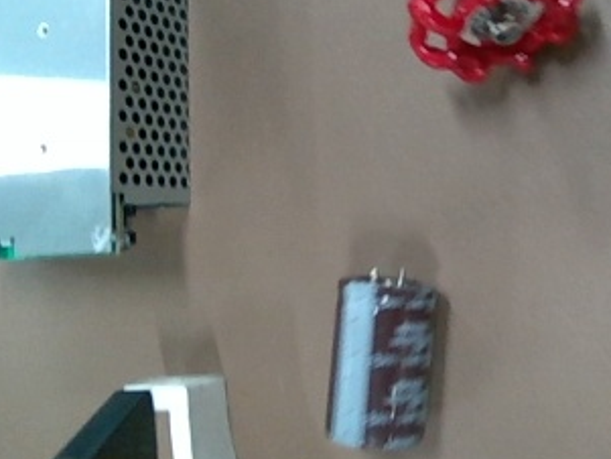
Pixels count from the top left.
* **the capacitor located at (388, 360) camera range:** 0.24 m
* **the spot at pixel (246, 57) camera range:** 0.29 m
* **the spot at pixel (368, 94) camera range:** 0.26 m
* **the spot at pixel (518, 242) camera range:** 0.23 m
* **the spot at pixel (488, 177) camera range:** 0.24 m
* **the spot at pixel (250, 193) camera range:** 0.29 m
